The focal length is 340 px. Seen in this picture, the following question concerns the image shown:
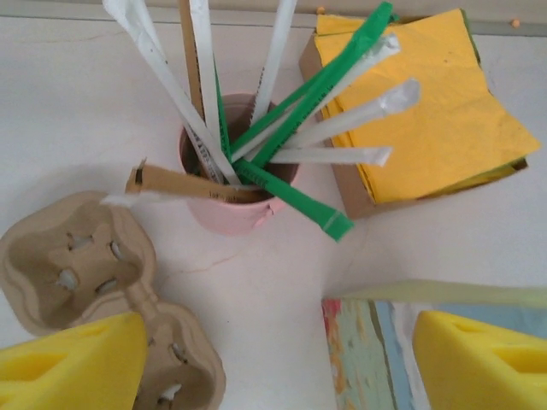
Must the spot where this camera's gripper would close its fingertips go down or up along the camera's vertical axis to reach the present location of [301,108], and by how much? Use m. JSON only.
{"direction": "up", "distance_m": 0.100}

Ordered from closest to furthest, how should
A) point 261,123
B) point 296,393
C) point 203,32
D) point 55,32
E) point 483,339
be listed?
point 483,339
point 203,32
point 261,123
point 296,393
point 55,32

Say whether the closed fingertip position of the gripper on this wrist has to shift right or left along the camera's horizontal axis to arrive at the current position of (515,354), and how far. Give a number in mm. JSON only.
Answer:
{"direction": "right", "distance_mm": 50}

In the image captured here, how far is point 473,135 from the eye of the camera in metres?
0.373

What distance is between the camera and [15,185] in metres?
0.314

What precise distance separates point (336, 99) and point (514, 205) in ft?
0.919

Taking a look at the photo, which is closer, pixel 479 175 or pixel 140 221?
pixel 140 221

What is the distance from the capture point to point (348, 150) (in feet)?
0.674

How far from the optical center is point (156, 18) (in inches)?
15.57

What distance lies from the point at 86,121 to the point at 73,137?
21mm

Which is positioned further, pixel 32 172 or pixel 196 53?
pixel 32 172

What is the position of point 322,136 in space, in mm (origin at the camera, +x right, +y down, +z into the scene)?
(33, -46, 225)

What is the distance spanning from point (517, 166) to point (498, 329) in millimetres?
377

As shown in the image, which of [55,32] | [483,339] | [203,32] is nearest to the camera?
[483,339]

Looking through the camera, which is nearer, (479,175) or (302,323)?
(302,323)

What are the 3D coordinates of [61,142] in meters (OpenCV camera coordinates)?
(-0.212, -0.062, 0.333)

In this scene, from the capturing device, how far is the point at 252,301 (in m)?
0.332

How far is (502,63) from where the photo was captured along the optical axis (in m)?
0.492

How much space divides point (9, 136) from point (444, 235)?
47.6cm

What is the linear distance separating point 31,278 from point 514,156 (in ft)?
1.579

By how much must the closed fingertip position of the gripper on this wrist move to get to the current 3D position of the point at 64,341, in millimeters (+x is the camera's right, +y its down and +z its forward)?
(-48, -4, -19)

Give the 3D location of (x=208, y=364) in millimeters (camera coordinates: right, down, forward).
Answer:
(-52, 126, 263)

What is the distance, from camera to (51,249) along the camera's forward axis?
0.295 meters

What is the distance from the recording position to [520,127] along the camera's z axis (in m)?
0.378

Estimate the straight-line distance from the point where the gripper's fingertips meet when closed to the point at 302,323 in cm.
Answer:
25.8

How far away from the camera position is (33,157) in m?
0.324

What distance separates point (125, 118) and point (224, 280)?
19.9 centimetres
